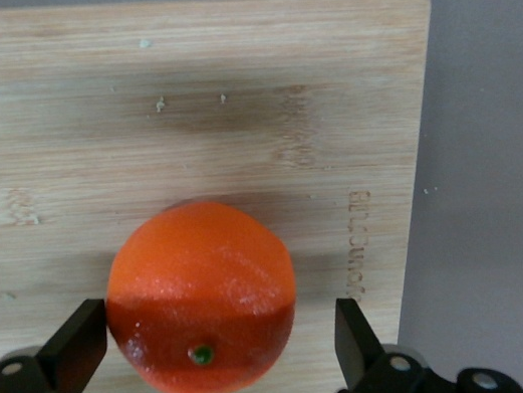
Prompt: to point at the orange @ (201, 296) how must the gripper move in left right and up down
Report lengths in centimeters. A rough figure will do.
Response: 0 cm to the left / 2 cm up.

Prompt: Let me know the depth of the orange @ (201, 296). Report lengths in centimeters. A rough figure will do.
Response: 13 cm.

